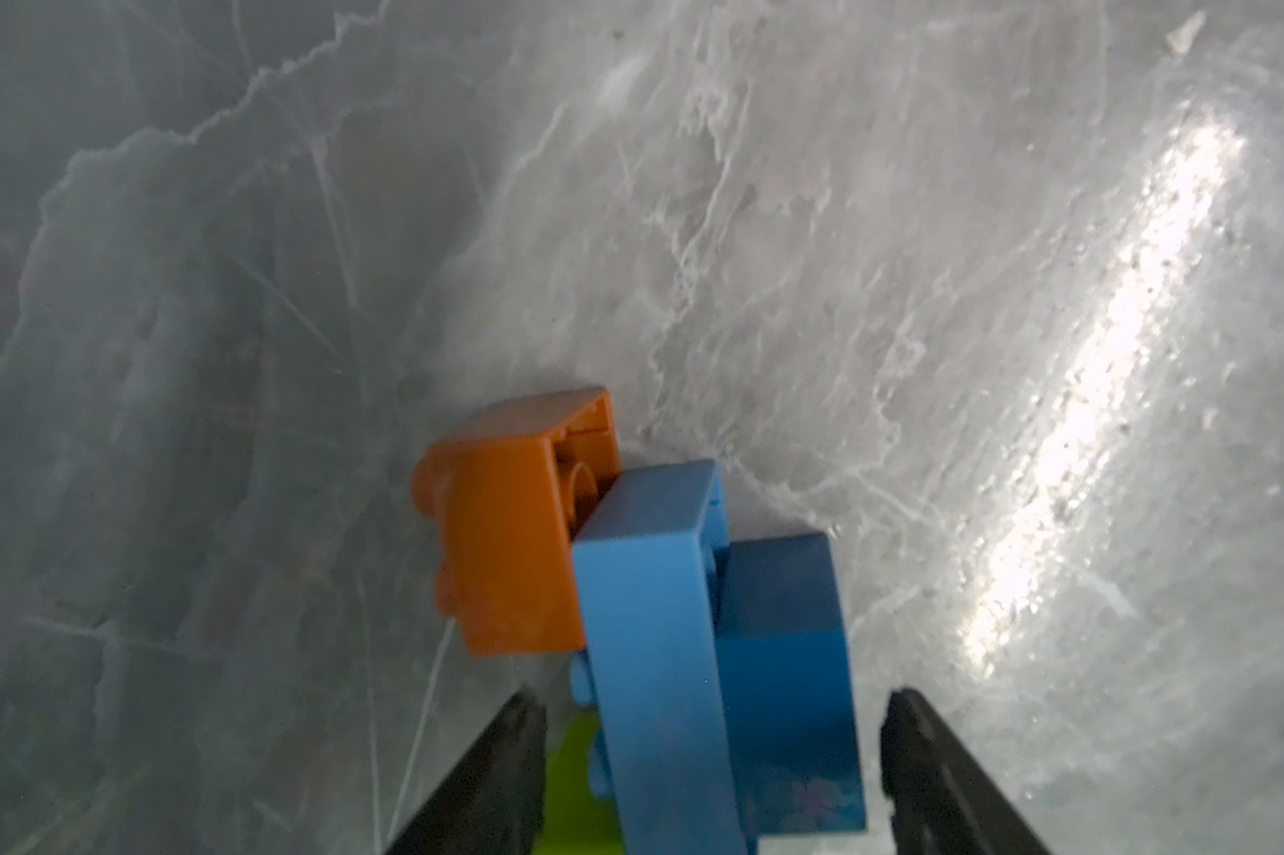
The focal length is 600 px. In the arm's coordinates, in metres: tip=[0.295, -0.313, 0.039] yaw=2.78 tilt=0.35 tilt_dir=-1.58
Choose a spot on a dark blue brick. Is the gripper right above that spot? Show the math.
Dark blue brick: at (787, 656)
Spot straight below the gripper: (726, 719)
Offset right in the picture ≈ 0.010 m
Offset up in the picture ≈ 0.013 m
Picture right, in the arm's axes = (cos(yaw), sin(yaw)) = (cos(2.78), sin(2.78)) = (-0.935, 0.354)
Picture up, in the arm's axes = (-sin(yaw), cos(yaw)) = (-0.354, -0.935)
Move = offset right * picture right + offset up * picture up = 0.010 * (-0.935, 0.354) + 0.013 * (-0.354, -0.935) = (-0.014, -0.009) m
Goal = tip + move = (0.295, -0.313) + (-0.014, -0.009) = (0.281, -0.322) m
Length of the move = sqrt((-0.014)^2 + (-0.009)^2) = 0.017 m
Lined up (within 0.02 m)? 0.017 < 0.02, so yes
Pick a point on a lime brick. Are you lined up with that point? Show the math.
Lime brick: at (576, 817)
Spot straight below the gripper: (726, 719)
Offset right in the picture ≈ -0.016 m
Offset up in the picture ≈ 0.002 m
Picture right, in the arm's axes = (cos(yaw), sin(yaw)) = (cos(2.78), sin(2.78)) = (-0.935, 0.354)
Picture up, in the arm's axes = (-sin(yaw), cos(yaw)) = (-0.354, -0.935)
Move = offset right * picture right + offset up * picture up = -0.016 * (-0.935, 0.354) + 0.002 * (-0.354, -0.935) = (0.014, -0.008) m
Goal = tip + move = (0.295, -0.313) + (0.014, -0.008) = (0.309, -0.321) m
Length of the move = sqrt(0.014^2 + (-0.008)^2) = 0.016 m
Lined up (within 0.02 m)? 0.016 < 0.02, so yes
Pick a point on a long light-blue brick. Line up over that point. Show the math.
Long light-blue brick: at (657, 656)
Spot straight below the gripper: (726, 719)
Offset right in the picture ≈ -0.008 m
Offset up in the picture ≈ 0.014 m
Picture right, in the arm's axes = (cos(yaw), sin(yaw)) = (cos(2.78), sin(2.78)) = (-0.935, 0.354)
Picture up, in the arm's axes = (-sin(yaw), cos(yaw)) = (-0.354, -0.935)
Move = offset right * picture right + offset up * picture up = -0.008 * (-0.935, 0.354) + 0.014 * (-0.354, -0.935) = (0.003, -0.016) m
Goal = tip + move = (0.295, -0.313) + (0.003, -0.016) = (0.298, -0.329) m
Length of the move = sqrt(0.003^2 + (-0.016)^2) = 0.016 m
Lined up before moving (within 0.02 m)? 0.016 < 0.02, so yes
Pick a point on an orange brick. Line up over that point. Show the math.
Orange brick: at (514, 526)
Spot straight below the gripper: (726, 719)
Offset right in the picture ≈ -0.029 m
Offset up in the picture ≈ 0.032 m
Picture right, in the arm's axes = (cos(yaw), sin(yaw)) = (cos(2.78), sin(2.78)) = (-0.935, 0.354)
Picture up, in the arm's axes = (-sin(yaw), cos(yaw)) = (-0.354, -0.935)
Move = offset right * picture right + offset up * picture up = -0.029 * (-0.935, 0.354) + 0.032 * (-0.354, -0.935) = (0.016, -0.040) m
Goal = tip + move = (0.295, -0.313) + (0.016, -0.040) = (0.311, -0.353) m
Length of the move = sqrt(0.016^2 + (-0.040)^2) = 0.043 m
Lined up before moving (within 0.02 m)? 0.043 >= 0.02, so no
